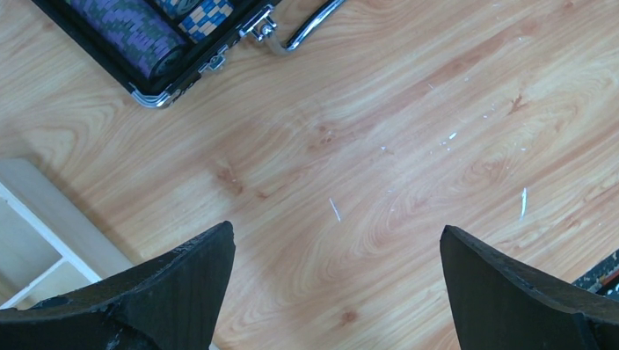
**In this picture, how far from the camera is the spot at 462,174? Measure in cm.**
35.7

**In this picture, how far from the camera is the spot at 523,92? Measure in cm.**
35.9

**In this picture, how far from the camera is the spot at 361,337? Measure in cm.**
35.7

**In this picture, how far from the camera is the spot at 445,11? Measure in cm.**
34.2

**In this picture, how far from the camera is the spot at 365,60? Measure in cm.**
33.6

